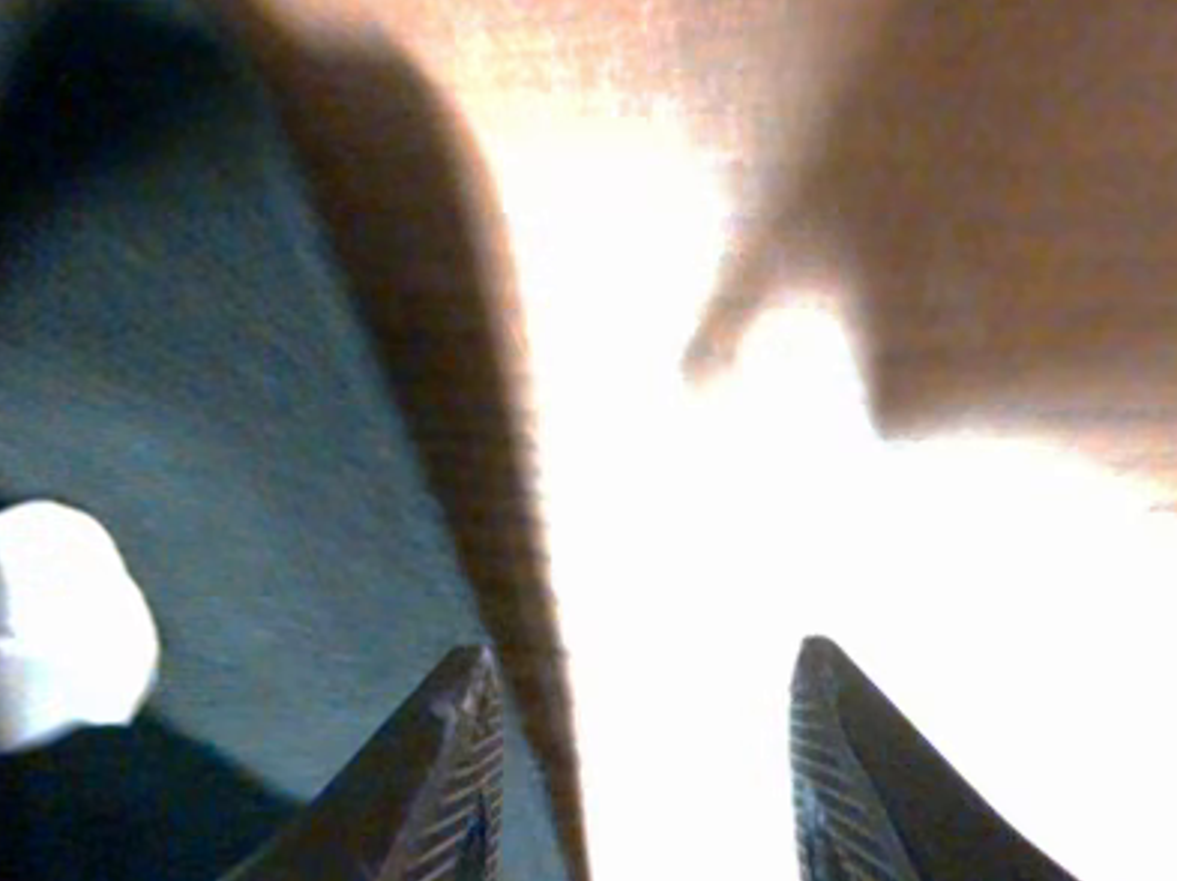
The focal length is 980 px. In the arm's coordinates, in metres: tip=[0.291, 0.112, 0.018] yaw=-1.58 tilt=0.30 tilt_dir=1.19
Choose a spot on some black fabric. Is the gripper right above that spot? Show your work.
Black fabric: at (19, 304)
Where the gripper would land: (711, 555)
Gap right in the picture ≈ -0.100 m
Gap up in the picture ≈ 0.026 m
Picture right, in the arm's axes = (cos(yaw), sin(yaw)) = (cos(-1.58), sin(-1.58)) = (-0.009, -1.000)
Picture up, in the arm's axes = (-sin(yaw), cos(yaw)) = (1.000, -0.009)
Move = gap right × picture right + gap up × picture up = -0.100 × (-0.009, -1.000) + 0.026 × (1.000, -0.009) = (0.027, 0.100) m
Target = tip + move = (0.291, 0.112) + (0.027, 0.100) = (0.318, 0.212) m
Distance to move = √(0.027² + 0.100²) = 0.104 m
Lined up (within 0.02 m)? 0.104 ≥ 0.02, so no
